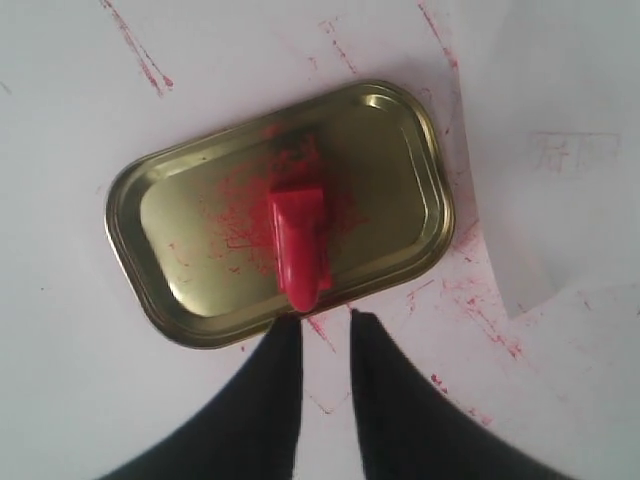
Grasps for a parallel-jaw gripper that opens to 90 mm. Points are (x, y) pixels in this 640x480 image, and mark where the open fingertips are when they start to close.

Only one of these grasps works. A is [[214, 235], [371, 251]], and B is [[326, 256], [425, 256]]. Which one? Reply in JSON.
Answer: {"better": "A", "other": "finger_hits_object"}

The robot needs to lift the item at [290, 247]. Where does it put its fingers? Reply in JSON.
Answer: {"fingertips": [[245, 236], [349, 234]]}

